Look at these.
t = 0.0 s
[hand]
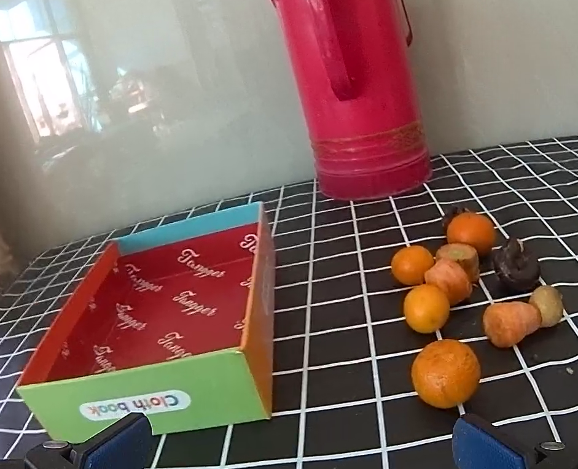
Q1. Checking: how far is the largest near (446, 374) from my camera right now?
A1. From the look of it, the largest near (446, 374) is 0.217 metres from the camera.

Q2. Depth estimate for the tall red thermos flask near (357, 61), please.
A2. Looking through the camera, the tall red thermos flask near (357, 61) is about 0.466 metres away.

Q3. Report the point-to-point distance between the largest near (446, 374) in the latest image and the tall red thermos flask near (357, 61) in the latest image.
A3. The real-world distance between the largest near (446, 374) in the latest image and the tall red thermos flask near (357, 61) in the latest image is approximately 0.359 metres.

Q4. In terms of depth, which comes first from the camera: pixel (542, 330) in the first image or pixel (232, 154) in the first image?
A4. Of pixel (542, 330) in the first image and pixel (232, 154) in the first image, nearest the camera position is pixel (542, 330) in the first image.

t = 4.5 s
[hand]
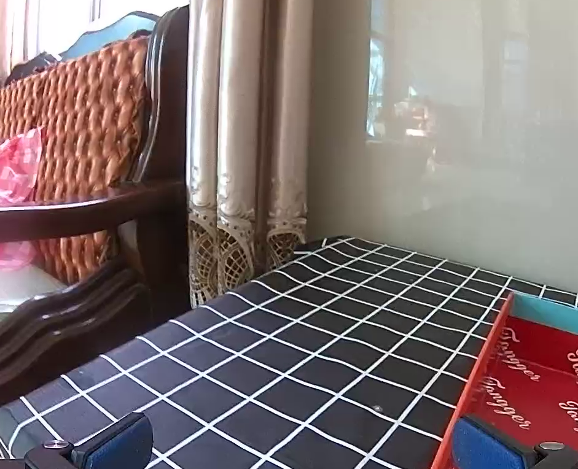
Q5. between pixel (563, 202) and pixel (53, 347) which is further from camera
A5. In this photo, of pixel (563, 202) and pixel (53, 347), the more distant one is pixel (53, 347).

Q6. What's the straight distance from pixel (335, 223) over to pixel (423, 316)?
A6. The distance separating pixel (335, 223) and pixel (423, 316) is roughly 0.314 metres.

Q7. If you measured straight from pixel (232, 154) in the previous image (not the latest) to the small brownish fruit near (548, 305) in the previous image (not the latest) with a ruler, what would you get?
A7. In the real scene, pixel (232, 154) in the previous image (not the latest) and the small brownish fruit near (548, 305) in the previous image (not the latest) are separated by 0.506 metres, point to point.

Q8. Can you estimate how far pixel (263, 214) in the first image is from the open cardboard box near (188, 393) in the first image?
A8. A straight line from the open cardboard box near (188, 393) in the first image to pixel (263, 214) in the first image would be 0.210 metres long.

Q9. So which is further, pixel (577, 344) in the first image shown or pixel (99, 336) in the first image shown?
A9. Between pixel (577, 344) in the first image shown and pixel (99, 336) in the first image shown, the object deeper in the scene is pixel (99, 336) in the first image shown.

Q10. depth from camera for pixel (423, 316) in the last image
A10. The depth of pixel (423, 316) in the last image is 0.415 metres.

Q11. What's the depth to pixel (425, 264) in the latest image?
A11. Along the camera's viewing axis, pixel (425, 264) in the latest image is 0.560 metres out.

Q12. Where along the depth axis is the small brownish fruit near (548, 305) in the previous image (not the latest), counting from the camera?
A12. Seen from the camera, the small brownish fruit near (548, 305) in the previous image (not the latest) lies at a depth of 0.253 metres.

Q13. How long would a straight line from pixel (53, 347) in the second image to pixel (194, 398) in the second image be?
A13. The distance of pixel (53, 347) in the second image from pixel (194, 398) in the second image is about 0.408 metres.

